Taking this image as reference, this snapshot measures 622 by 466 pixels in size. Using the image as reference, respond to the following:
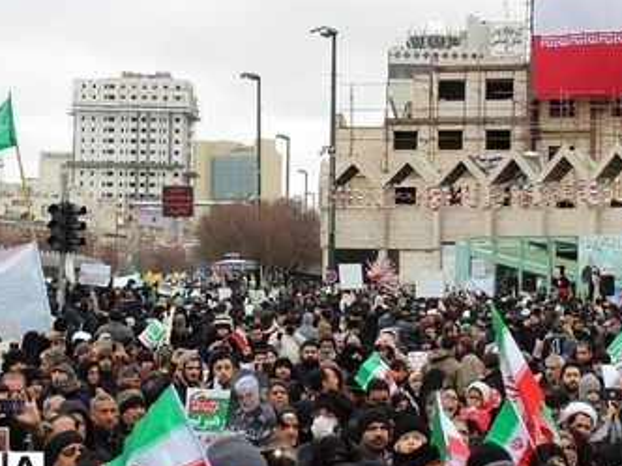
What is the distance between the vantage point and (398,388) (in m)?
13.7

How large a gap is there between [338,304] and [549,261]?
1367cm

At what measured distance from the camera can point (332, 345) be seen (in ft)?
55.8

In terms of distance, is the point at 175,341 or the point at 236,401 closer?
the point at 236,401

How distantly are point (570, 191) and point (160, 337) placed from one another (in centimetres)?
5160

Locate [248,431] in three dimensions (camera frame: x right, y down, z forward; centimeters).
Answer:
(-43, 137, 1138)

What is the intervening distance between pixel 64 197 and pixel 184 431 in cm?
2145

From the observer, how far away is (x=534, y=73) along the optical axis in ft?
257

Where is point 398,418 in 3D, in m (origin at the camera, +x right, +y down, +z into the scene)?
(0.47, 0.99, 8.85)

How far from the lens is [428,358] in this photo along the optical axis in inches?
627

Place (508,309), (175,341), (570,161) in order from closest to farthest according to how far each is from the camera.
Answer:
(175,341) → (508,309) → (570,161)

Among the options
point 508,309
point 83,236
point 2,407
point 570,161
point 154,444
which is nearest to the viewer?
point 154,444

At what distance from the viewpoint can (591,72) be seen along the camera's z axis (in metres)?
77.4

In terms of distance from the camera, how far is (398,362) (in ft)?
52.4

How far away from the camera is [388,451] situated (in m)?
9.00

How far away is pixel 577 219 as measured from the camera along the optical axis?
6639 centimetres

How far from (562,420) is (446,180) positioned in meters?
65.1

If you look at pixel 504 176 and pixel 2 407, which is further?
pixel 504 176

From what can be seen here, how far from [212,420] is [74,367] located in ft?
12.5

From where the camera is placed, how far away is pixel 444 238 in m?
70.7

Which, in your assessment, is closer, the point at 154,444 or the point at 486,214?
the point at 154,444

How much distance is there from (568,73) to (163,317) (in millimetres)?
57463

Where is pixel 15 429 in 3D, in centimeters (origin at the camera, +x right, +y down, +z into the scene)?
(-182, 121, 1023)
